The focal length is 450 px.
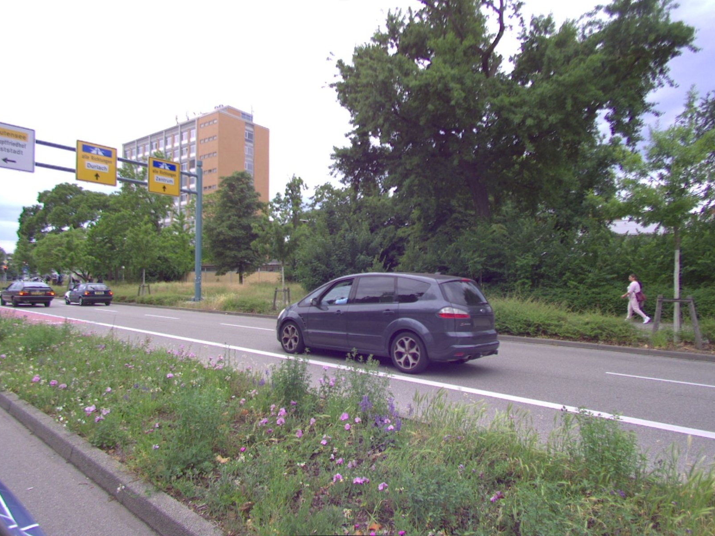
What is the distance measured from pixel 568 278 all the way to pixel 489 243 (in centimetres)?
346

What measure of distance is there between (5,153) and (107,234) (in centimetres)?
3335

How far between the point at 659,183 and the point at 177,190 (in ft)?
68.2

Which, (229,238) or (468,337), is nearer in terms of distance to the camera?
(468,337)

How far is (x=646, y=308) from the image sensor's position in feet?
49.0

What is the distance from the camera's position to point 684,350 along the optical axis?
9.79m

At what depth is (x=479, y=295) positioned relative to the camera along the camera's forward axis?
651 centimetres

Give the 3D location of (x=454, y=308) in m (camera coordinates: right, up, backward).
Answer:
(1.44, -0.58, -6.66)

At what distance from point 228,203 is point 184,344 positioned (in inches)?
1276

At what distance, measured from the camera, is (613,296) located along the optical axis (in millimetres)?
16122

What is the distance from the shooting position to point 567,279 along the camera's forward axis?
17.6 meters

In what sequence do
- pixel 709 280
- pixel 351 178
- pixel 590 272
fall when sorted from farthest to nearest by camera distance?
pixel 351 178 → pixel 590 272 → pixel 709 280

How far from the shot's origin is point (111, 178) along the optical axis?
801 inches

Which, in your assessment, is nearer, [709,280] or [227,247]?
[709,280]

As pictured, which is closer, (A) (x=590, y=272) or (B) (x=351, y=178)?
(A) (x=590, y=272)

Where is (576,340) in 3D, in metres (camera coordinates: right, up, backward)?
(5.43, -1.75, -11.19)

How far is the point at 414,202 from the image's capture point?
2133cm

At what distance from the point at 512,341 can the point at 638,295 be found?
11.3 metres

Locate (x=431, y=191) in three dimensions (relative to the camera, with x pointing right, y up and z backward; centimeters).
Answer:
(402, 409, -2460)

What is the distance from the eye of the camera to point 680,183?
9998mm

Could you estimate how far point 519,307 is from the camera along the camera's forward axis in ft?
21.0

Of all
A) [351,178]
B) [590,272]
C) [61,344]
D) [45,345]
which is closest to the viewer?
[45,345]

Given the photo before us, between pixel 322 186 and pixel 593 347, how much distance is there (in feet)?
95.4
